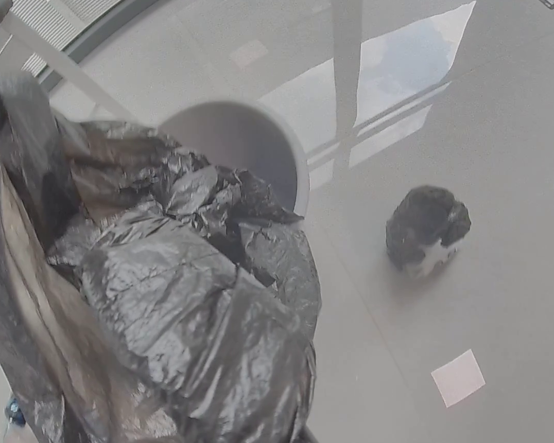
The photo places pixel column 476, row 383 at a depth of 350 mm.
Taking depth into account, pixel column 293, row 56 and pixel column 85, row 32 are 828 mm apart.
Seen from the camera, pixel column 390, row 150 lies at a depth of 482 mm.
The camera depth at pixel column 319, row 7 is 612 mm.
